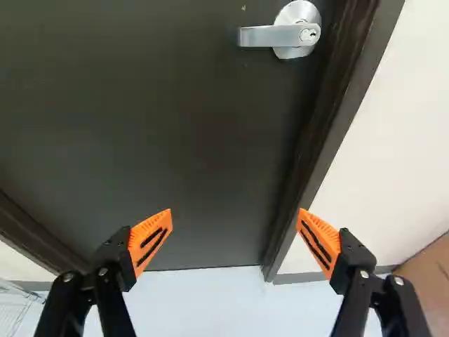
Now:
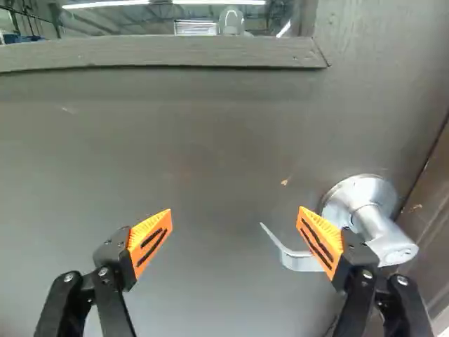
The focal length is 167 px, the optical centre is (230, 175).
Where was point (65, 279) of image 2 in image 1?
on the gripper
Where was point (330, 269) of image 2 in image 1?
on the gripper
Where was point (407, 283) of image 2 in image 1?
on the gripper
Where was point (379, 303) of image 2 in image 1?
on the gripper
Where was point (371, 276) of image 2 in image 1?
on the gripper
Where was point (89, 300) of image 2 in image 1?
on the gripper
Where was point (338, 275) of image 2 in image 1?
on the gripper
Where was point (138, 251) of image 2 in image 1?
on the gripper
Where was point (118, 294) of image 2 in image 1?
on the gripper
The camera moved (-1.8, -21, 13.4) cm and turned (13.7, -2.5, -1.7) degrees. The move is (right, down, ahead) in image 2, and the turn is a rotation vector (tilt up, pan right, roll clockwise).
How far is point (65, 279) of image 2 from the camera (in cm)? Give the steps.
In image 1: it moves with the camera, so can't triangulate
Depth by eye ≈ 9.7 cm
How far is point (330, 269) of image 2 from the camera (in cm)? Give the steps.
In image 1: it moves with the camera, so can't triangulate
Depth by eye ≈ 12.2 cm
